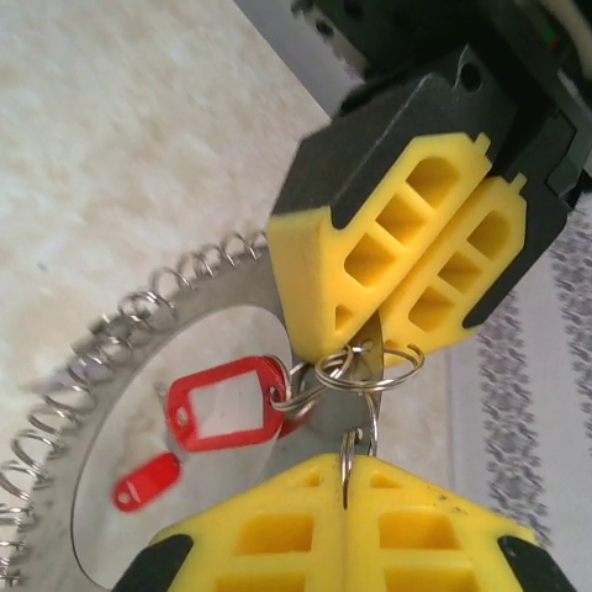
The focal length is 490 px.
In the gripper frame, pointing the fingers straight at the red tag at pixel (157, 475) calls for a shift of 11.9 cm left and 16.0 cm down.
